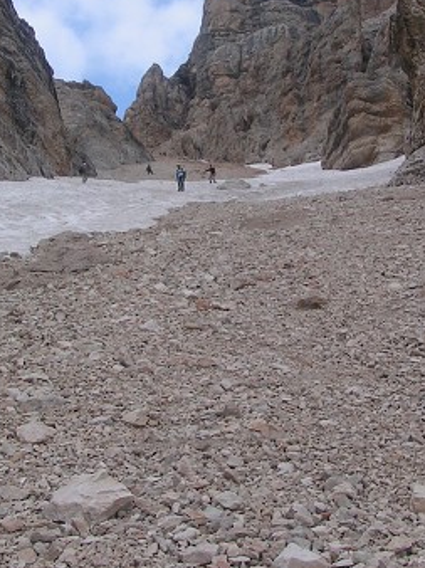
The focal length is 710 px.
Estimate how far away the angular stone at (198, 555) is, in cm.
437.9
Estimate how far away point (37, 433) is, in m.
5.990
